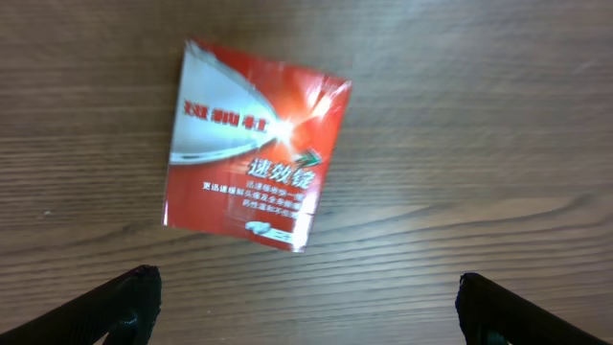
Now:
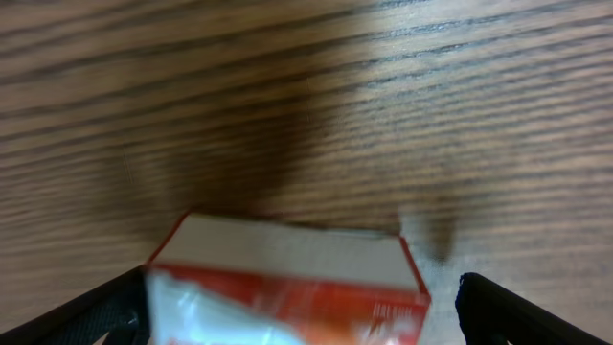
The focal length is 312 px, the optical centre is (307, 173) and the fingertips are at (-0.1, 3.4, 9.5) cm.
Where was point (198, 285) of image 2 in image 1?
[214, 56]
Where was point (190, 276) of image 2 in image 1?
[210, 50]
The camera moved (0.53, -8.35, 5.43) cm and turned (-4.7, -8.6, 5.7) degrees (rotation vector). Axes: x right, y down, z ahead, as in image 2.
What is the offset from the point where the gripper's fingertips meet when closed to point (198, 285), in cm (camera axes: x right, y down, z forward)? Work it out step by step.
In image 1: (214, 56)
Lens distortion: small
Without the rotation = (214, 56) rotated by (4.7, 8.6, -5.7) degrees = (249, 38)
Parallax in y = 38 - 285 = -247 px
Pixels from centre = 38 - 173 = -135 px
Depth = (focal length * move down - pixels from centre * move ahead) / parallax = (312 * (-8.35) - (-135) * 5.43) / (-247) = (-2605.2 - (-733.05)) / (-247) = -1872.15 / (-247) = 7.6 cm
Right of the camera = (x - centre x) * depth / focal length = (198 - 307) * 7.6 / 312 = -2.7 cm
Down from the camera = (y - centre y) * depth / focal length = (285 - 173) * 7.6 / 312 = 2.7 cm
Offset = (right, down, depth) - fingertips = (-2.7, 2.7, 7.6) - (-0.1, 3.4, 9.5) = (-2.6, -0.7, -1.9) cm
Is that point where the fingertips would close? maybe
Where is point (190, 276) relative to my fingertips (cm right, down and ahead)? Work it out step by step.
In image 1: (210, 50)
Lens distortion: small
Without the rotation = (210, 50) rotated by (4.7, 8.6, -5.7) degrees = (244, 33)
Parallax in y = 33 - 276 = -243 px
Pixels from centre = 33 - 173 = -140 px
Depth = (focal length * move down - pixels from centre * move ahead) / parallax = (312 * (-8.35) - (-140) * 5.43) / (-243) = (-2605.2 - (-760.2)) / (-243) = -1845 / (-243) = 7.6 cm
Right of the camera = (x - centre x) * depth / focal length = (190 - 307) * 7.6 / 312 = -2.8 cm
Down from the camera = (y - centre y) * depth / focal length = (276 - 173) * 7.6 / 312 = 2.5 cm
Offset = (right, down, depth) - fingertips = (-2.8, 2.5, 7.6) - (-0.1, 3.4, 9.5) = (-2.7, -0.9, -1.9) cm
Is that point where the fingertips would close? maybe
